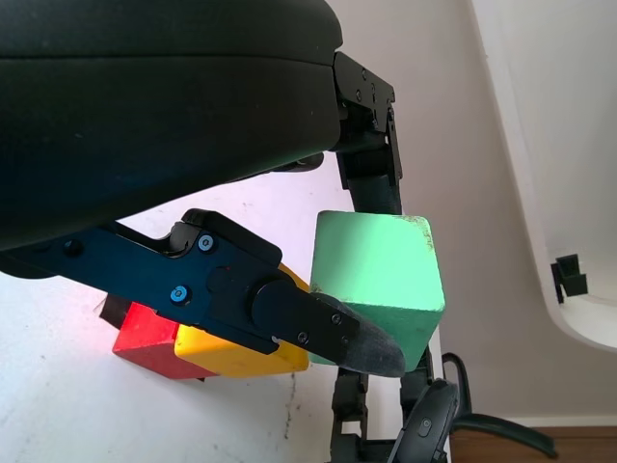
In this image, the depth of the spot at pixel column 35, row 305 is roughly 0.179 metres.
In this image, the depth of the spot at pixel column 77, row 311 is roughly 0.194 metres.
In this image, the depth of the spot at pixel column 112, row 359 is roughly 0.202 metres.
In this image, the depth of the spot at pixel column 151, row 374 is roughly 0.218 metres.
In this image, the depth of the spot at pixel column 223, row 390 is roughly 0.259 metres.
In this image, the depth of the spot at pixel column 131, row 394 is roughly 0.204 metres.
